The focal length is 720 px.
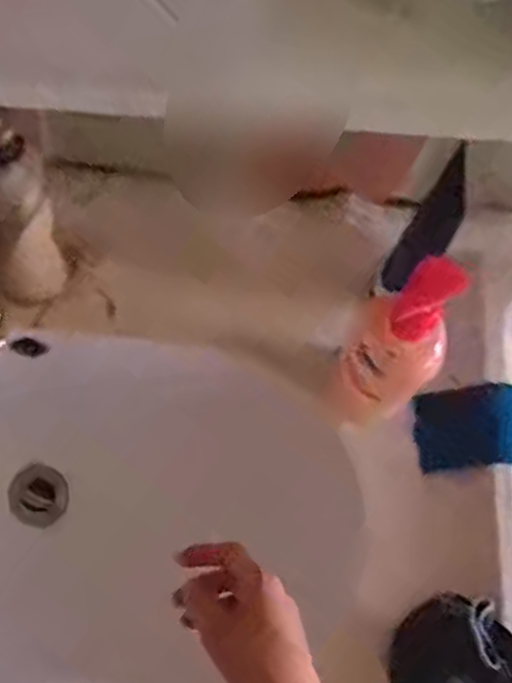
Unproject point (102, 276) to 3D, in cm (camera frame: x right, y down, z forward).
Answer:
(-13.5, -5.4, 63.6)

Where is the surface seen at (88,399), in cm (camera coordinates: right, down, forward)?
(-19.4, 6.7, 82.2)

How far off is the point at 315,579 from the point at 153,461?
24.2 centimetres

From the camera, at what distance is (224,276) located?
0.708m

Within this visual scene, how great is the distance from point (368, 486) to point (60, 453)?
371mm

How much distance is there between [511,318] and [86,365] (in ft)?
1.434

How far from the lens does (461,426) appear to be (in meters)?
0.617

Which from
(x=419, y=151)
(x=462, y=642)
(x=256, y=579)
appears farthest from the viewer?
(x=419, y=151)

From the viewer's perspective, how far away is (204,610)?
445 mm

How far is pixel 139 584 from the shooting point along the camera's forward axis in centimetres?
83.5

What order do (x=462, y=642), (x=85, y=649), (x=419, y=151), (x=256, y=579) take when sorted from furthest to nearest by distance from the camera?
(x=85, y=649), (x=419, y=151), (x=462, y=642), (x=256, y=579)

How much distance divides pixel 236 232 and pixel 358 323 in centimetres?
13.6

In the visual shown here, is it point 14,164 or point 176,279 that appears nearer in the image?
point 14,164

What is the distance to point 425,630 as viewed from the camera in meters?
0.515

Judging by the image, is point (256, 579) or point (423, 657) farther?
point (423, 657)

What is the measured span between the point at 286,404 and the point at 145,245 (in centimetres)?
32.2

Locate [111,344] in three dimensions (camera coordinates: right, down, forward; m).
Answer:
(-0.165, 0.005, 0.823)

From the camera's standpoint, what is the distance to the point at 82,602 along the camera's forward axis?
0.809 meters

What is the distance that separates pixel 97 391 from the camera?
2.706 feet

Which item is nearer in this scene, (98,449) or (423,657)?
(423,657)

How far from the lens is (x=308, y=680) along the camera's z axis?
386 millimetres

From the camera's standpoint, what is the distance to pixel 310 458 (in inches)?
34.97

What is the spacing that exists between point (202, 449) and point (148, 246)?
1.022 feet
